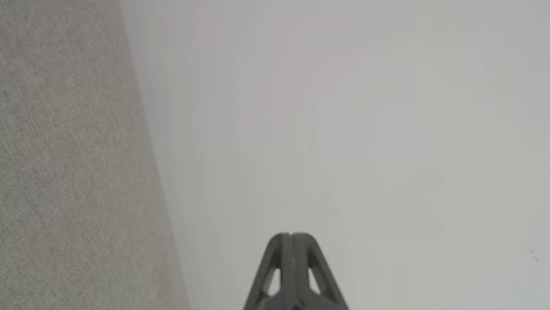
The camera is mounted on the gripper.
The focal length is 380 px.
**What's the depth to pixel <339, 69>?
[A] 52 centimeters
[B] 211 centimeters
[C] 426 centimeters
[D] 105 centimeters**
A

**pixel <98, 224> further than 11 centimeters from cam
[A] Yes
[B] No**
A

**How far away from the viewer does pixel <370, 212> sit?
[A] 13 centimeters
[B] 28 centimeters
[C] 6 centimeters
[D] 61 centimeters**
D

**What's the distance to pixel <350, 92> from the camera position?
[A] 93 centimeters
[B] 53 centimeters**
B

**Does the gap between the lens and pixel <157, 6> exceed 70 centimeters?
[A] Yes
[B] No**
B

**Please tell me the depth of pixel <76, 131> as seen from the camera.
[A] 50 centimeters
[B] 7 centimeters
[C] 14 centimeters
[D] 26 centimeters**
D

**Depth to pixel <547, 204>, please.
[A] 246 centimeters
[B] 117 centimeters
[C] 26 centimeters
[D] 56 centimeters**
D

